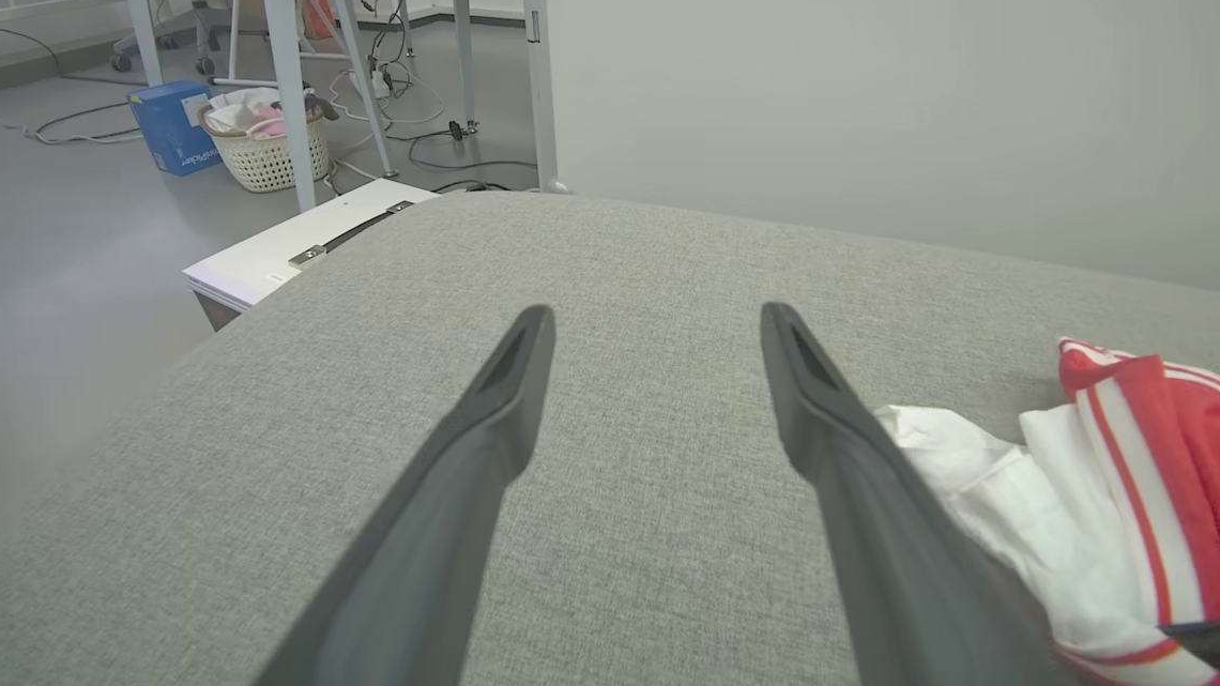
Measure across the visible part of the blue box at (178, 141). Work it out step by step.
Real size ≈ 21.5 cm
Edges: (166, 83), (186, 173)
Size in the image = √((186 - 166)² + (173 - 83)²) = 92 px
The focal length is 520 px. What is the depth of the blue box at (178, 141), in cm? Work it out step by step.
Depth = focal length · real size / size in the image = 520 · 21.5 / 92 = 121.5 cm
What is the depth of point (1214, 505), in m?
0.167
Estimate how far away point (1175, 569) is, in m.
0.162
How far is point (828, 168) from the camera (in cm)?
59.1
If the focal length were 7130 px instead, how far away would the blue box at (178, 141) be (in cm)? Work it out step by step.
Depth = focal length · real size / size in the image = 7130 · 21.5 / 92 = 1666.2 cm
